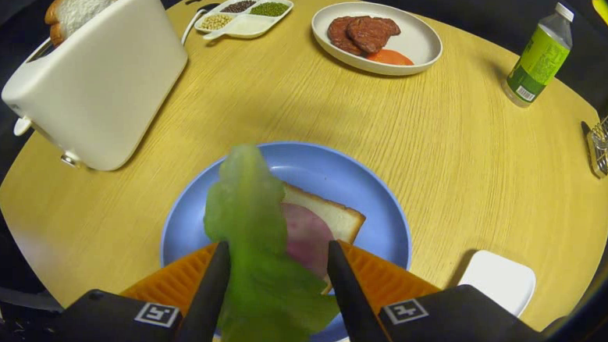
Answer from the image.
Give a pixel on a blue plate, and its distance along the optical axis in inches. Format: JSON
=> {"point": [338, 172], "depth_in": 8.7}
